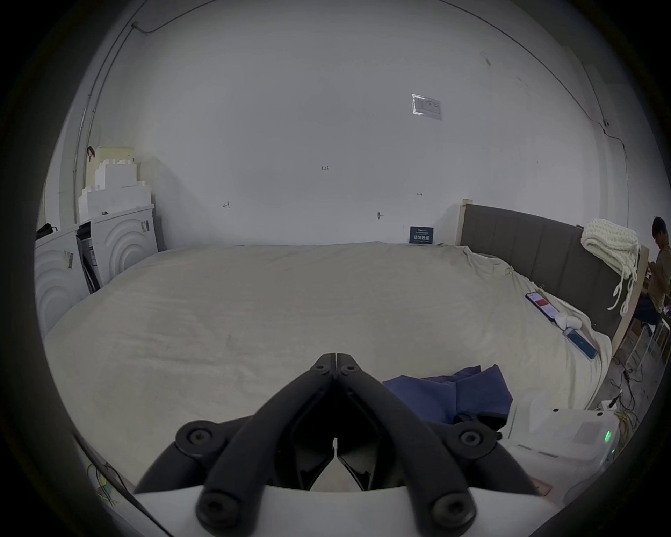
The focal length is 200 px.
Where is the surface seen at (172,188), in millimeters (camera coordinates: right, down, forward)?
(-1193, -590, 1041)

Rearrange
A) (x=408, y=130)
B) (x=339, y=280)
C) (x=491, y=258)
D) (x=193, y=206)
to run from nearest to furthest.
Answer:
(x=339, y=280), (x=491, y=258), (x=408, y=130), (x=193, y=206)

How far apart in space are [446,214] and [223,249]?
145.3 cm

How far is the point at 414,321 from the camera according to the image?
448 mm

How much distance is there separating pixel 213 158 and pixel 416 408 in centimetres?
151.9

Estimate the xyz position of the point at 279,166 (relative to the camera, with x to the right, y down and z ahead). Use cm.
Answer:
(-34.2, -62.0, 107.0)

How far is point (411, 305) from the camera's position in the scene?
518 mm

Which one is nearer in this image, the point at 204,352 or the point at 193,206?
the point at 204,352

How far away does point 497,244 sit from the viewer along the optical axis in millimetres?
806

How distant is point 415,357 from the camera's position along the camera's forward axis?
343 mm

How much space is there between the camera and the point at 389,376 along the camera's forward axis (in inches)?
12.03

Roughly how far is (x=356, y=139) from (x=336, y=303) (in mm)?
1020

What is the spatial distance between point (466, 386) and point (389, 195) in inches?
44.89

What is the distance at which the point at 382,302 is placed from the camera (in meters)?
0.534

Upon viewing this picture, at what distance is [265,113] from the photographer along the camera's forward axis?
93.4 centimetres

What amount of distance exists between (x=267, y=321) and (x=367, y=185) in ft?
3.296

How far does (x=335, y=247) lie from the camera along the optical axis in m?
1.099

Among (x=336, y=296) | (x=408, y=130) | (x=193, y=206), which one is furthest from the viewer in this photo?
(x=193, y=206)

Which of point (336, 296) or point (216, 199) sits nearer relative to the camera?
point (336, 296)

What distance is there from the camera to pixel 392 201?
46.23 inches

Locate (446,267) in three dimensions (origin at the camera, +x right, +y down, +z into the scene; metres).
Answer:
(0.483, -0.009, 0.787)

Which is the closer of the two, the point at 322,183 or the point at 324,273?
the point at 324,273

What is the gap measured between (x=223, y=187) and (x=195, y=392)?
122.8 cm
